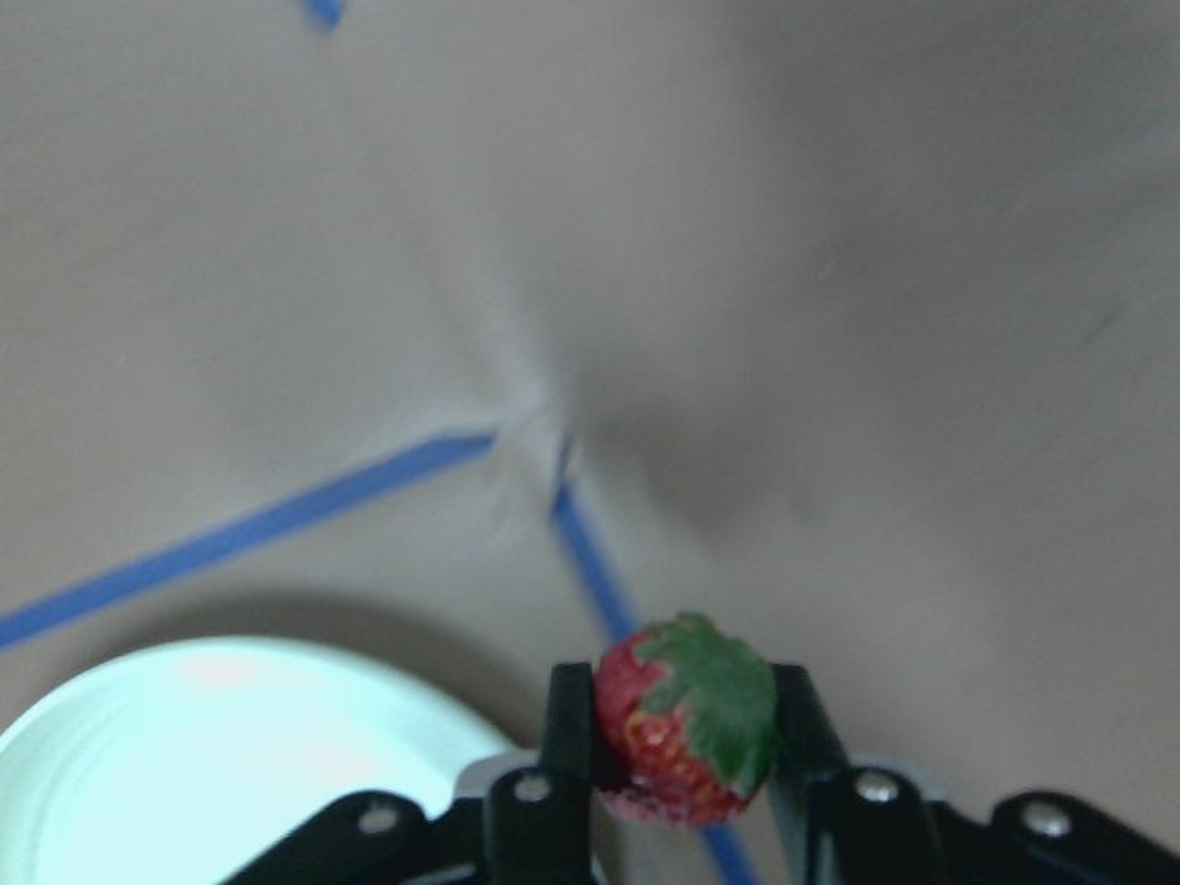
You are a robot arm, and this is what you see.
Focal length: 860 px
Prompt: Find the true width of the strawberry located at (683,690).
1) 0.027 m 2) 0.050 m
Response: 1) 0.027 m

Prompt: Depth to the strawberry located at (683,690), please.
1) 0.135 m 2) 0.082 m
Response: 1) 0.135 m

